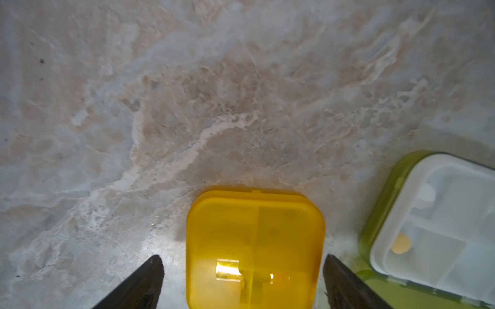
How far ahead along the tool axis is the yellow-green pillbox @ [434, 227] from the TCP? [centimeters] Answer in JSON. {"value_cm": 0.9}
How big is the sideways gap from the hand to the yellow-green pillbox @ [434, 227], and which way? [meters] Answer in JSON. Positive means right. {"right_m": 0.106}
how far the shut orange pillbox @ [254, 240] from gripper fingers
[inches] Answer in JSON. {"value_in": 0.5}
